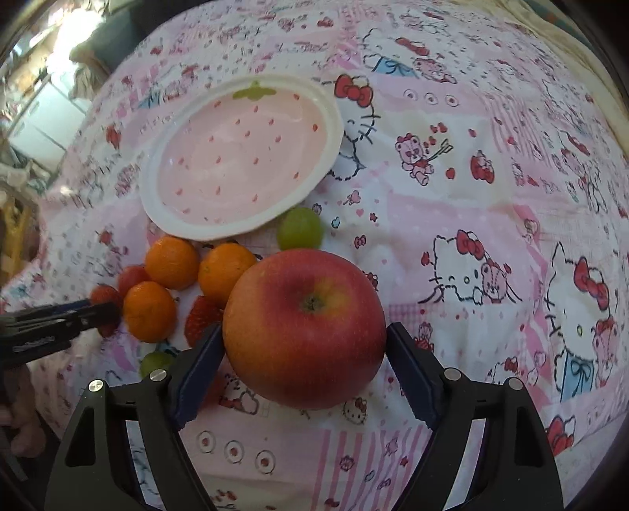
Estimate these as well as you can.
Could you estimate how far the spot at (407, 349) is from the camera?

8.4 cm

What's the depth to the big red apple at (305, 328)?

8.8 cm

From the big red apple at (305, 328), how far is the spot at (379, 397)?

8.0 cm

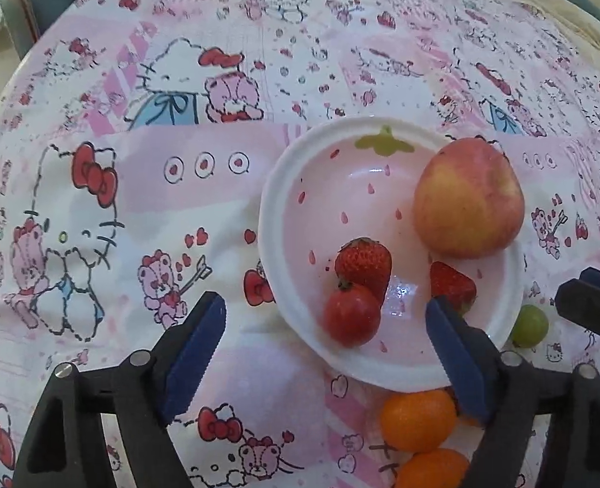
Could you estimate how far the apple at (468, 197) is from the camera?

14.9 cm

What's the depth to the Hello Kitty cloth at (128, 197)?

17.2 cm

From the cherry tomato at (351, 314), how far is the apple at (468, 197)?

9.3 cm

